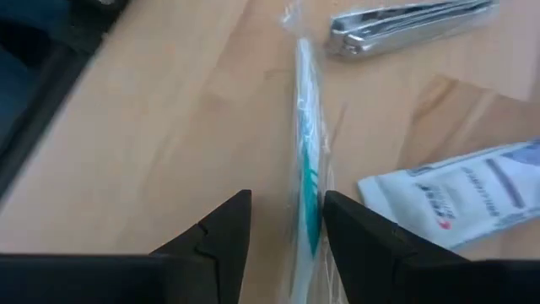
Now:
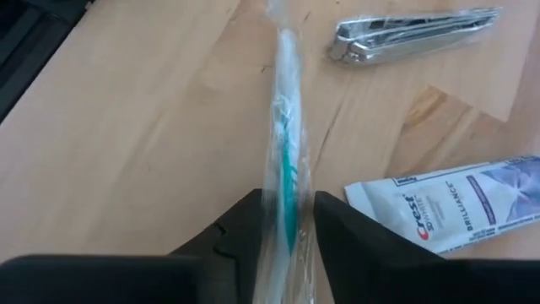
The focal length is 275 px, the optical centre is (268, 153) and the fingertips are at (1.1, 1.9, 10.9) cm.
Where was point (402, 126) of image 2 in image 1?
[412, 116]
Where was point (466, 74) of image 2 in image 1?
[475, 58]
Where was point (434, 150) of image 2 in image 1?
[450, 137]
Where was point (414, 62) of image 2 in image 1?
[417, 51]
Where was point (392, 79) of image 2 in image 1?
[396, 70]
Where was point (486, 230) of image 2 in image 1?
[514, 215]
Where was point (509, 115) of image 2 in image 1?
[528, 94]
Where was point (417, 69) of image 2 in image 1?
[421, 58]
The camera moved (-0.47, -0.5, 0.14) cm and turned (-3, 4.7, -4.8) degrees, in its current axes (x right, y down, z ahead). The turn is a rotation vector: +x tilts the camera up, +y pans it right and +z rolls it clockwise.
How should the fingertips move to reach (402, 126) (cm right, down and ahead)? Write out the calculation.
Match in image 1: (412, 116)
Lens distortion: small
Without the rotation = (412, 116) rotated by (3, -4.7, 4.8) degrees = (388, 114)
Disparity in x = 388 − 402 = -14 px
Pixels from centre = 388 − 268 = 120 px
Depth = (focal length × move right − pixels from centre × move ahead) ÷ disparity = (275 × (-0.47) − 120 × 0.14) ÷ (-14) = (-129.25 − 16.8) ÷ (-14) = -146.05 ÷ (-14) = 10.4 cm
Right of the camera = (x − centre x) × depth ÷ focal length = (402 − 268) × 10.4 ÷ 275 = 5.1 cm
Down from the camera = (y − centre y) × depth ÷ focal length = (126 − 153) × 10.4 ÷ 275 = -1.0 cm
Offset = (right, down, depth) − fingertips = (5.1, -1.0, 10.4) − (1.1, 1.9, 10.9) = (4.0, -2.9, -0.5) cm
If I closed now, would that point be between the fingertips? no
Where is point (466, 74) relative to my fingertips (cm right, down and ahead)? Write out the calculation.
Match in image 1: (475, 58)
Lens distortion: small
Without the rotation = (475, 58) rotated by (3, -4.7, 4.8) degrees = (452, 64)
Disparity in x = 452 − 466 = -14 px
Pixels from centre = 452 − 268 = 184 px
Depth = (focal length × move right − pixels from centre × move ahead) ÷ disparity = (275 × (-0.47) − 184 × 0.14) ÷ (-14) = (-129.25 − 25.76) ÷ (-14) = -155.01 ÷ (-14) = 11.1 cm
Right of the camera = (x − centre x) × depth ÷ focal length = (466 − 268) × 11.1 ÷ 275 = 8.0 cm
Down from the camera = (y − centre y) × depth ÷ focal length = (74 − 153) × 11.1 ÷ 275 = -3.2 cm
Offset = (right, down, depth) − fingertips = (8.0, -3.2, 11.1) − (1.1, 1.9, 10.9) = (6.9, -5.1, 0.2) cm
If I closed now, would that point be between the fingertips? no
